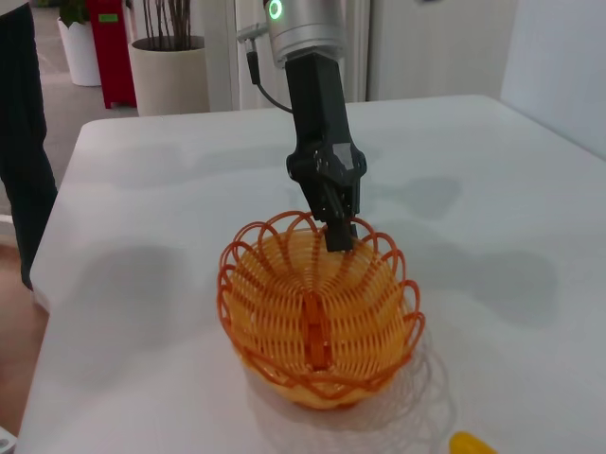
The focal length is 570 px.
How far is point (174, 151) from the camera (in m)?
0.664
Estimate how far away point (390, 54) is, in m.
1.378
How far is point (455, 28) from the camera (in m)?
1.039
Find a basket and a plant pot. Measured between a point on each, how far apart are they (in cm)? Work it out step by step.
Basket: pixel (323, 322), depth ~ 37.8 cm
Plant pot: pixel (79, 42), depth ~ 277.9 cm
Offset across the image ~ 146.9 cm
Depth offset = 277.9 - 37.8 = 240.1 cm
Total distance = sqrt(offset across the image**2 + depth offset**2) = sqrt(146.9**2 + 240.1**2) = 281.5 cm
